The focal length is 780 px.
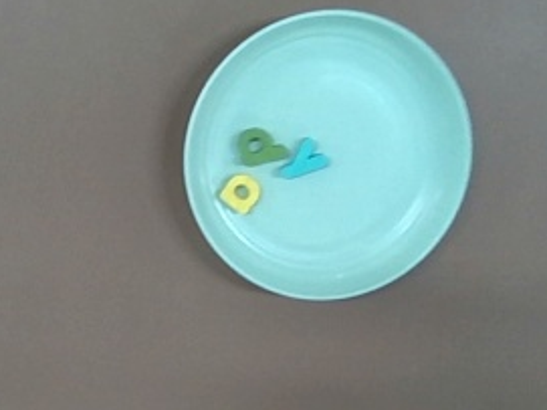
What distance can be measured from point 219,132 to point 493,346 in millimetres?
273

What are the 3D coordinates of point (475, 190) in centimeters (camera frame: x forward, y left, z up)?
(59.8, -14.7, 0.9)

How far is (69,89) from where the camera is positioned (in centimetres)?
54.2

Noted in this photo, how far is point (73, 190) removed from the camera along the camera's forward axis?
1.820 ft

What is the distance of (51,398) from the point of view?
22.86 inches

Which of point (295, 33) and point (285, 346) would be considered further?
point (285, 346)

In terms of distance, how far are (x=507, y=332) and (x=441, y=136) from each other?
0.551 ft

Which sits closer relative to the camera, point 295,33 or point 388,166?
point 295,33

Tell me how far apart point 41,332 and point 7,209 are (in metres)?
0.097

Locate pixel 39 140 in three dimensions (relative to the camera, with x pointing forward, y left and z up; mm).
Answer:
(545, 166, 46)

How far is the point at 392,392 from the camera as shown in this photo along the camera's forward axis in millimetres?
619

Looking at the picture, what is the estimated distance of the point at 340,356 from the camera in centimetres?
60.7

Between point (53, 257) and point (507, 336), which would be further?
point (507, 336)

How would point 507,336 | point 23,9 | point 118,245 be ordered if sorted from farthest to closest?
point 507,336, point 118,245, point 23,9

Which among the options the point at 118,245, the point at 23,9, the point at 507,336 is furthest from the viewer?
the point at 507,336

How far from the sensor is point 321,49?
21.87 inches

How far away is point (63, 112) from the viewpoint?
544mm

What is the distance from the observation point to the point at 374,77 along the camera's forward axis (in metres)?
0.566

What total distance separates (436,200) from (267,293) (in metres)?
0.140

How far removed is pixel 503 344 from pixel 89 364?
32.2 cm

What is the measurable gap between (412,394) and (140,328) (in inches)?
8.74

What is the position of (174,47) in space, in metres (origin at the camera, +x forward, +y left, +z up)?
(0.548, 0.069, 0.108)

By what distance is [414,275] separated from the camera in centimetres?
60.3
